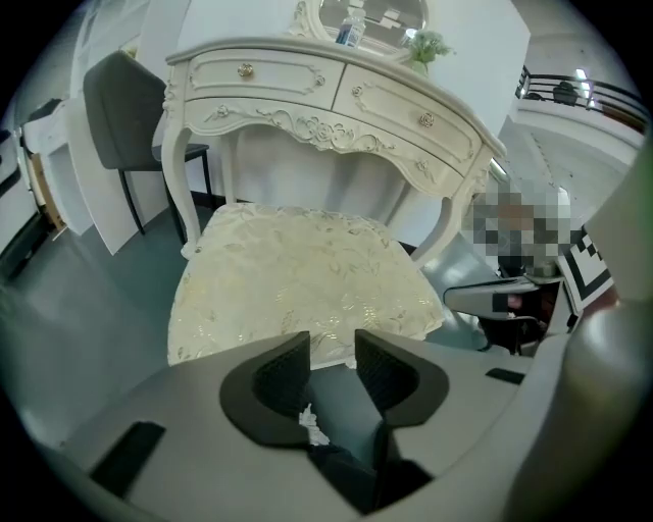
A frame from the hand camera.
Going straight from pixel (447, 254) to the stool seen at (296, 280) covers 72 inches.
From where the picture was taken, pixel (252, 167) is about 28 inches away.
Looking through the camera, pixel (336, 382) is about 17 inches away.
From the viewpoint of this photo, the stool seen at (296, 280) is 6 inches away.
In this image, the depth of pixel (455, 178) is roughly 13 inches.
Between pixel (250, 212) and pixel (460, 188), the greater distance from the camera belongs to pixel (460, 188).
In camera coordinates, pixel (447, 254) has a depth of 56 inches.
